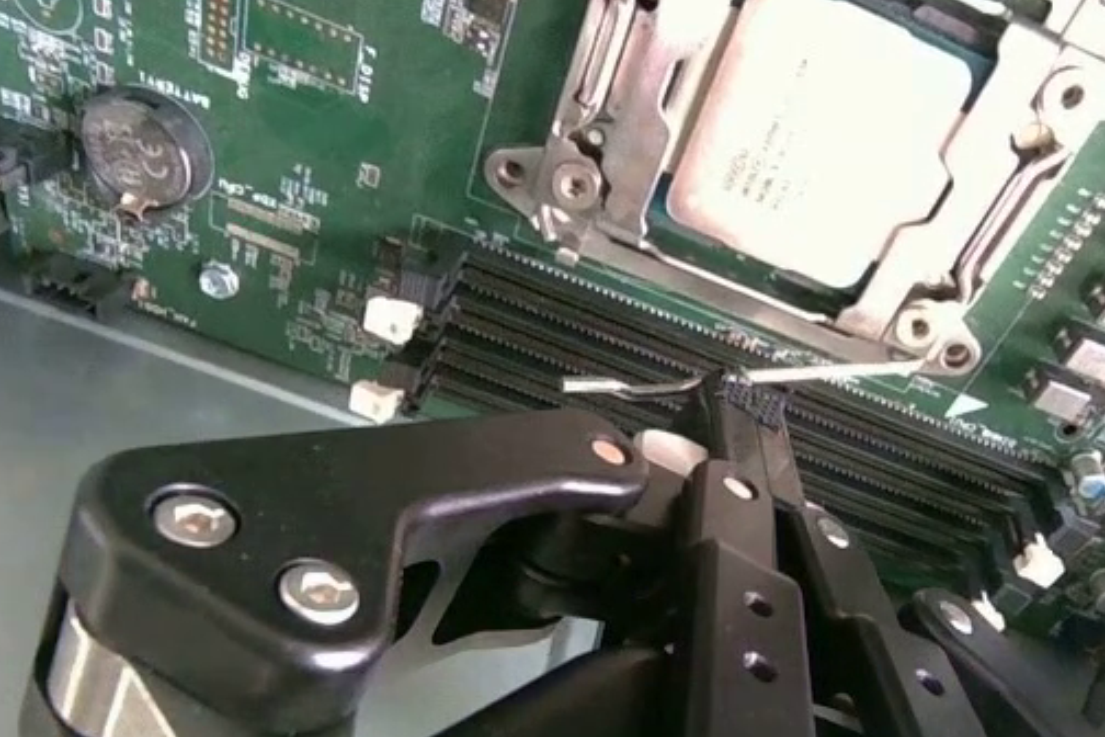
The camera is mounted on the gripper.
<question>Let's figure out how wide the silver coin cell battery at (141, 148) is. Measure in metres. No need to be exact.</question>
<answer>About 0.02 m</answer>
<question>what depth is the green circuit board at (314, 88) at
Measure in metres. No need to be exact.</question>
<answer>About 0.16 m</answer>
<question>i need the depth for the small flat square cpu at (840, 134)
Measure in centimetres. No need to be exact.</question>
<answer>About 14 cm</answer>
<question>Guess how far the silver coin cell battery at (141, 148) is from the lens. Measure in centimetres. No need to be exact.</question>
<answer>About 16 cm</answer>
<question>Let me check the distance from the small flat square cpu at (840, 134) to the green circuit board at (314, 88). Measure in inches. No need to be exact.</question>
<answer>About 4 in</answer>
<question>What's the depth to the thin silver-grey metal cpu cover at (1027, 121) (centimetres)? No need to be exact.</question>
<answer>About 14 cm</answer>
